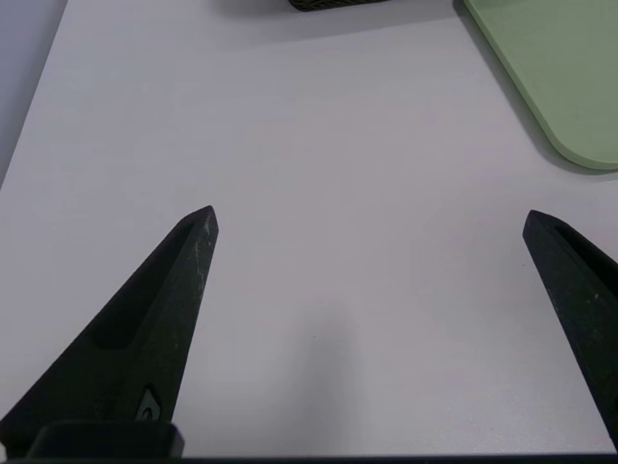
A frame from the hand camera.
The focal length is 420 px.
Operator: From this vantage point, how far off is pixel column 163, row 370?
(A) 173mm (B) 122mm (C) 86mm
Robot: C
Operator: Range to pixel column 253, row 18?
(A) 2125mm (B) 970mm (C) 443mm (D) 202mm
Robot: C
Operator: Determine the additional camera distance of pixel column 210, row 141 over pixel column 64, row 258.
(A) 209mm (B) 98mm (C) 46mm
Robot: C
